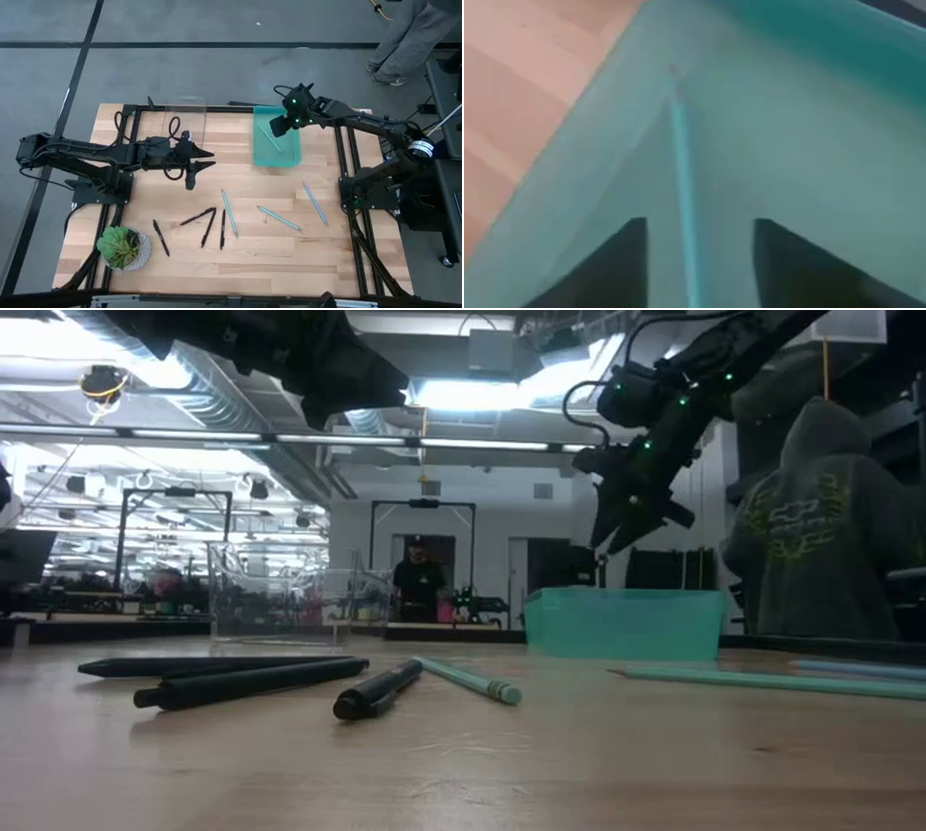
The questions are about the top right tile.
**Fingertips to the light blue stick @ x=684, y=188: how far, in inches? Reply in plain English.**
Close to 4.9 inches.

